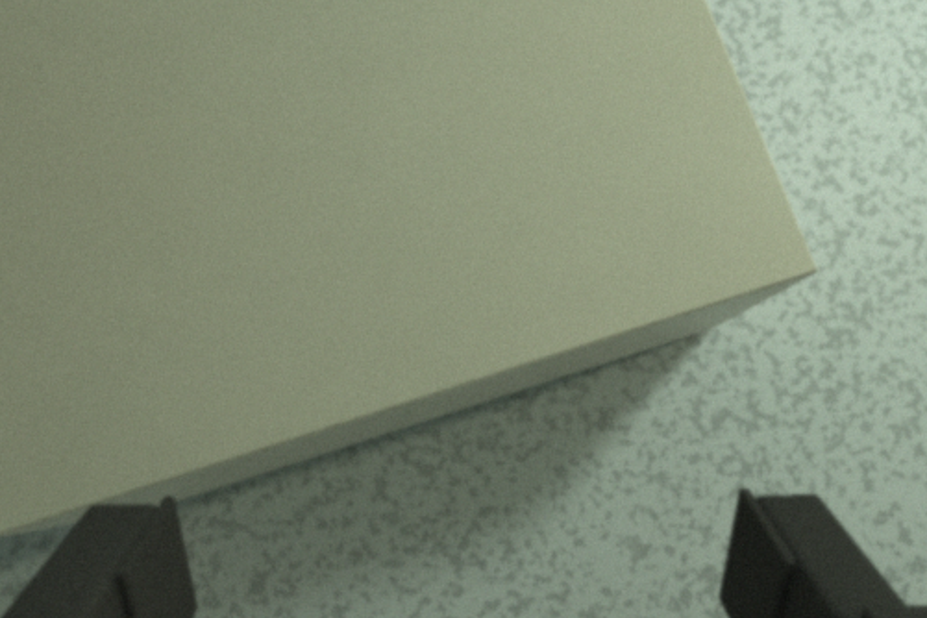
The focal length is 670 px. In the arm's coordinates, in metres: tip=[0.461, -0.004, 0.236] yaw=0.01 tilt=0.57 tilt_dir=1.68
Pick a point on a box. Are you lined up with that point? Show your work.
Box: pixel (304, 169)
Spot straight below the gripper: (490, 476)
Error right in the image ~ -0.053 m
Error up in the image ~ 0.097 m
Image right, in the arm's axes = (cos(yaw), sin(yaw)) = (cos(0.01), sin(0.01)) = (1.000, 0.010)
Image up, in the arm's axes = (-sin(yaw), cos(yaw)) = (-0.010, 1.000)
Move = error right * image right + error up * image up = -0.053 * (1.000, 0.010) + 0.097 * (-0.010, 1.000) = (-0.054, 0.096) m
New position = tip + move = (0.461, -0.004) + (-0.054, 0.096) = (0.407, 0.092) m
Length of the move = sqrt((-0.054)**2 + 0.096**2) = 0.110 m
Lined up (within 0.02 m)? 0.110 >= 0.02, so no
